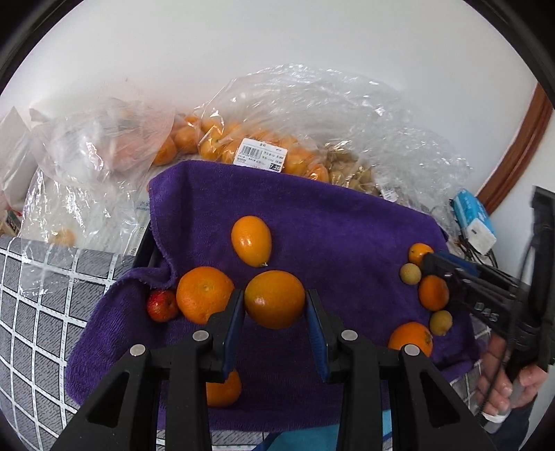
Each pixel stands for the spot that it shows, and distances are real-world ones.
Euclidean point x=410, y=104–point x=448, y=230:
0.236 m
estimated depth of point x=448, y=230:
0.294 m
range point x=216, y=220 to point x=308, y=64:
0.261 m
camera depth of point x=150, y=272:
0.121 m
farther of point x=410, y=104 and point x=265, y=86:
point x=410, y=104
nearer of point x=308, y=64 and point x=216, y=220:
point x=216, y=220
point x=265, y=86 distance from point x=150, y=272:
0.239 m
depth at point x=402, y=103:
0.255 m
